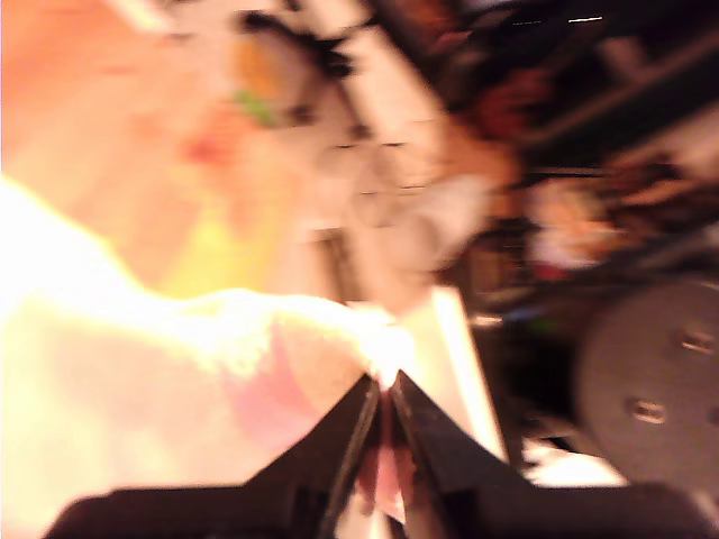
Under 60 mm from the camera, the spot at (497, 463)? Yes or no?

no

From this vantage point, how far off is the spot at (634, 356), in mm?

148

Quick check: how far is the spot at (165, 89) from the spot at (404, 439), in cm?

50.5

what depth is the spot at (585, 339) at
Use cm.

15.3

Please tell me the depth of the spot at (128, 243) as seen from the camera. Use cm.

40.4

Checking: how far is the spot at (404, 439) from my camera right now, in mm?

103

